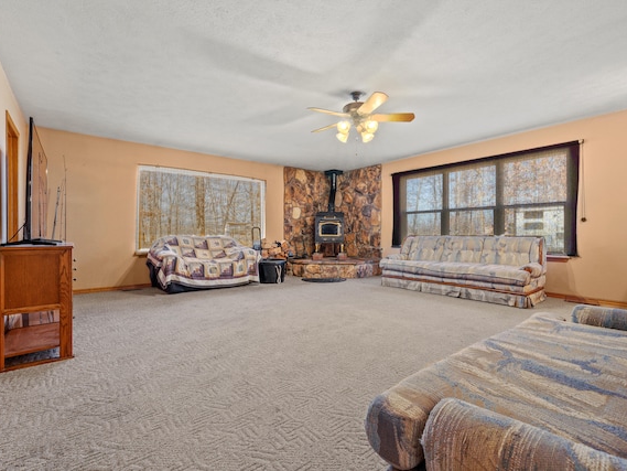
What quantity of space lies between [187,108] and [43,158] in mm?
2018

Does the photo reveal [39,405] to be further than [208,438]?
Yes

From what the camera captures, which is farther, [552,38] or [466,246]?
[466,246]

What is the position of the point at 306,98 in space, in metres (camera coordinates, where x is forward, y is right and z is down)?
(3.76, -0.08, -1.60)

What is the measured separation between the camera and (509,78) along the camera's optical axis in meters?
3.24

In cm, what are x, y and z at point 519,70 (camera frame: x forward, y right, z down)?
(307, 199, -160)

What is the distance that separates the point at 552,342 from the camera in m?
1.36

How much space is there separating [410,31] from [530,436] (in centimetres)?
276

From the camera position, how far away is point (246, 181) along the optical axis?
6966mm

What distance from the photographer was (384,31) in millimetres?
2508

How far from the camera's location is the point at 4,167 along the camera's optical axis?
3.12 metres

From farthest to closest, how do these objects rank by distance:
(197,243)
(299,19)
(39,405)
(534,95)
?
(197,243) > (534,95) > (299,19) > (39,405)

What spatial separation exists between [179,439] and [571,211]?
543 centimetres

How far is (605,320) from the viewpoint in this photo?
1581 mm

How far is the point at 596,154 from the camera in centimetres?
428

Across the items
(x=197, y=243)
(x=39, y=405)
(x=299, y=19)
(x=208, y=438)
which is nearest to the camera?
(x=208, y=438)

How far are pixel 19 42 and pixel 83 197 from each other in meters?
2.90

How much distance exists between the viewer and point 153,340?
108 inches

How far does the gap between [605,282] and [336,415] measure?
4.56 metres

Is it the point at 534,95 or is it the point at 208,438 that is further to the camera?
the point at 534,95

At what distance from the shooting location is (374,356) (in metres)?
2.35

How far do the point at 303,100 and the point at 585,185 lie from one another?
4.04 m

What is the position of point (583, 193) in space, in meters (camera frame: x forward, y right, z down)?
(4.40, 3.76, -0.58)
